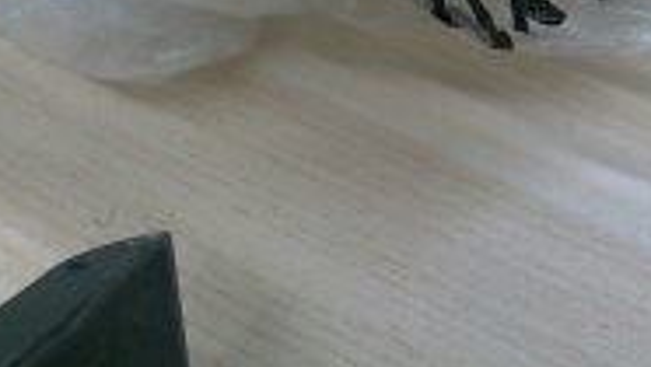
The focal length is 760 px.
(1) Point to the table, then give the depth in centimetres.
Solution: 477,316, 9.9 cm
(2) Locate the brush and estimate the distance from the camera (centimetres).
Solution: I'd need a view that shows the brush, and this one doesn't.
